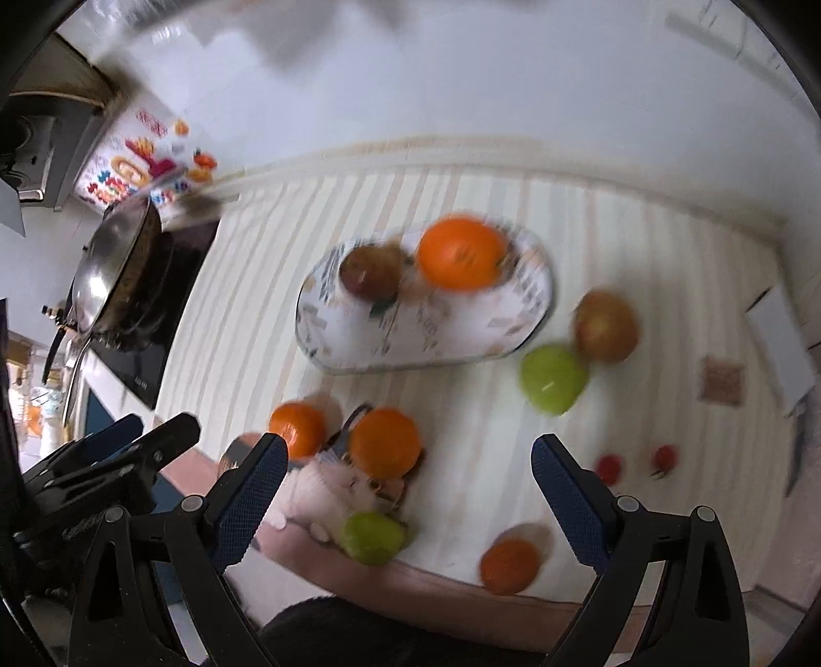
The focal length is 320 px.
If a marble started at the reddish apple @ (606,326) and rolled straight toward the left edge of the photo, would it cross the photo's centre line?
yes
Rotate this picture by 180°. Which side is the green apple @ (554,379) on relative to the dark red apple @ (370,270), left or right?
left
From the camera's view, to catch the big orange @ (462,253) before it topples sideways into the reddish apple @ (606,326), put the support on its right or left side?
right
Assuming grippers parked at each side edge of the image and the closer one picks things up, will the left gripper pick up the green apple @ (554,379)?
no
